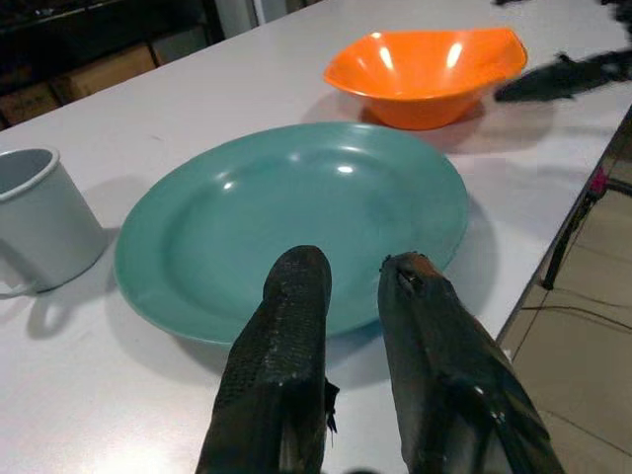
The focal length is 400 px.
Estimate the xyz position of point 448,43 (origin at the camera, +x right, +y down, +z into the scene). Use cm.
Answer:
(13.5, -20.3, 41.3)

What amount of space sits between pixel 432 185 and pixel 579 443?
79.0cm

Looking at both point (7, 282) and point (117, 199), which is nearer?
point (7, 282)

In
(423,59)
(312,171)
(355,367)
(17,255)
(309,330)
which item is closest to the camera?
(309,330)

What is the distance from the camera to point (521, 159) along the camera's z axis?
0.31 meters

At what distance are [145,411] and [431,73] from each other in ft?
1.30

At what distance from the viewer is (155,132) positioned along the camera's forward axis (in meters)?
0.46

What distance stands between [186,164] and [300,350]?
0.28m

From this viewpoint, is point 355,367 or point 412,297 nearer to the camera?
point 412,297

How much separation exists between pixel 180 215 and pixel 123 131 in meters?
0.25

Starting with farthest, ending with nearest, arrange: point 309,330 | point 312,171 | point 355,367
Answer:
1. point 312,171
2. point 355,367
3. point 309,330

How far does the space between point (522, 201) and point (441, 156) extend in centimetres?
6.5

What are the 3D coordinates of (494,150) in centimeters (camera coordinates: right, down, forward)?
(14.3, -7.3, 32.7)

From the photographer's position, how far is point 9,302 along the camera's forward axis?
0.901 ft

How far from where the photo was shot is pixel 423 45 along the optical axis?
1.378 ft

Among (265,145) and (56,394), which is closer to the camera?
(56,394)

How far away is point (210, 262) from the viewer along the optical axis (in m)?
0.26

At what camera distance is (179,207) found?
0.29 meters

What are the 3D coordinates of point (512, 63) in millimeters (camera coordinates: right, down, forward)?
(166, -151, 341)

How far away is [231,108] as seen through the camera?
1.569ft

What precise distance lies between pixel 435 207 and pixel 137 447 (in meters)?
0.20

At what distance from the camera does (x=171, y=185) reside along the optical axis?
0.987ft

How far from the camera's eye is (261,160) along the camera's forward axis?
1.077 ft
